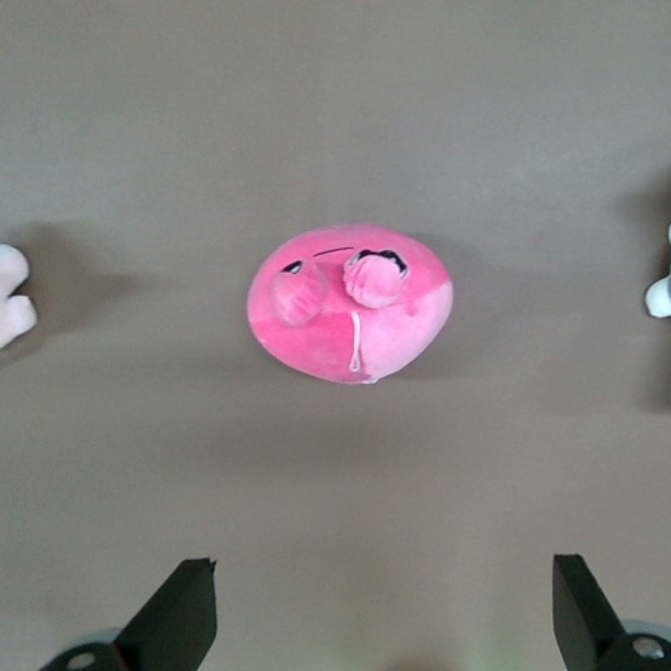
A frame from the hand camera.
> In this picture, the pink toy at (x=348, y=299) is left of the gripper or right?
Left
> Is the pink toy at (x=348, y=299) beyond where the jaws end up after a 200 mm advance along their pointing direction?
Yes
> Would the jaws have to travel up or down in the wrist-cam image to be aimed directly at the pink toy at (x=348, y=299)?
Up
